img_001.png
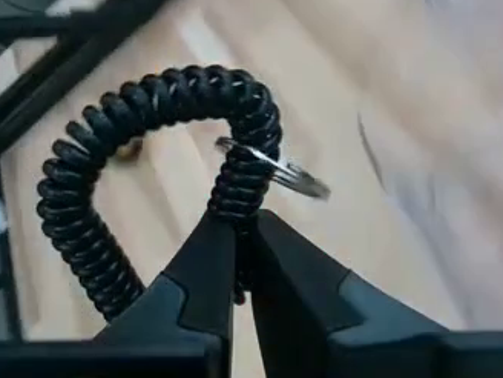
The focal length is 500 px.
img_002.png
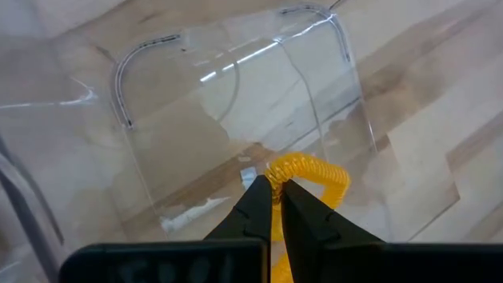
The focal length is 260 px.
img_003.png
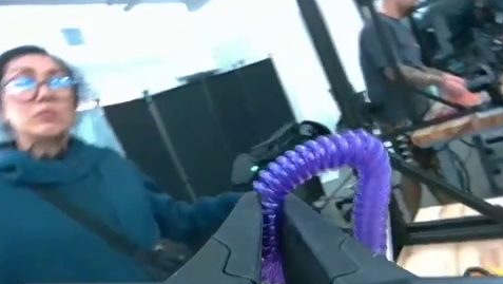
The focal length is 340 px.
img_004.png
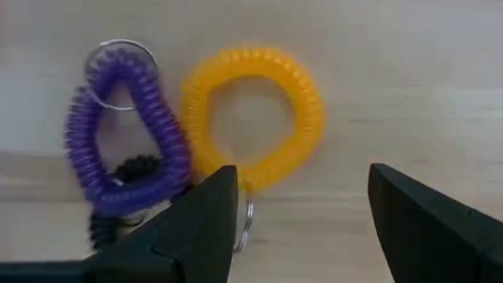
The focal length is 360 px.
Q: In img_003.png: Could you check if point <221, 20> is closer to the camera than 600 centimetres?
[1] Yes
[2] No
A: [1] Yes
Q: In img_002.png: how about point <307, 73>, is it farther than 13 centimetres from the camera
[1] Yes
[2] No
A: [1] Yes
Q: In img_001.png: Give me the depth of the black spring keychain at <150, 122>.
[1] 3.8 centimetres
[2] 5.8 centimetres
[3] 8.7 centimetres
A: [3] 8.7 centimetres
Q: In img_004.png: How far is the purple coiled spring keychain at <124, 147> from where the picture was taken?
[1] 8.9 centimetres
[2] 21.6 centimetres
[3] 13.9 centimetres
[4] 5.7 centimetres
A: [3] 13.9 centimetres
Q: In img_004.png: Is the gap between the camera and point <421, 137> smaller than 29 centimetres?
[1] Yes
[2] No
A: [1] Yes
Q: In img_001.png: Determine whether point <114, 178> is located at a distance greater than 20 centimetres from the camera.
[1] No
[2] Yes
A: [2] Yes
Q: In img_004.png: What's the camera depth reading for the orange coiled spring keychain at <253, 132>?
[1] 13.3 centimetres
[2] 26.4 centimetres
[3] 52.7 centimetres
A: [1] 13.3 centimetres
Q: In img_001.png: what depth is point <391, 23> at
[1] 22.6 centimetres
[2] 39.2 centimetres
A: [2] 39.2 centimetres
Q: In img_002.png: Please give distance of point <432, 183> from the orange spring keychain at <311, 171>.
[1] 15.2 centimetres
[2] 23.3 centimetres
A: [1] 15.2 centimetres
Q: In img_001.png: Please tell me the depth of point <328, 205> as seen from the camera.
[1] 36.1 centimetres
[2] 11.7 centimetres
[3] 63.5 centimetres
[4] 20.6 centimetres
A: [1] 36.1 centimetres
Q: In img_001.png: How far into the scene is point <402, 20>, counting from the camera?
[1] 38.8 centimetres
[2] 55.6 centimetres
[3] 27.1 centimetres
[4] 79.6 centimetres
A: [1] 38.8 centimetres
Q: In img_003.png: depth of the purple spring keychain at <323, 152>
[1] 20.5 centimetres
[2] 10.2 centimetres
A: [2] 10.2 centimetres
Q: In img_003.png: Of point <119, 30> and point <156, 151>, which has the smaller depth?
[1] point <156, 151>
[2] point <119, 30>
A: [1] point <156, 151>
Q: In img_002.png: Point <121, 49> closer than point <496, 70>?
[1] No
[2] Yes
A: [2] Yes
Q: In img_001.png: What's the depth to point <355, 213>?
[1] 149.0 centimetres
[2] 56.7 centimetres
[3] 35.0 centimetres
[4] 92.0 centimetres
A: [3] 35.0 centimetres
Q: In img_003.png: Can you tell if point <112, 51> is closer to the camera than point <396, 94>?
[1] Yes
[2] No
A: [2] No
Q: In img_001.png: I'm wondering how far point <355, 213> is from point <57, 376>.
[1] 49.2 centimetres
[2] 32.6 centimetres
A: [2] 32.6 centimetres
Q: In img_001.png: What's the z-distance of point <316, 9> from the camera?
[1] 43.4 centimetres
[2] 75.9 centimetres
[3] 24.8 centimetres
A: [1] 43.4 centimetres
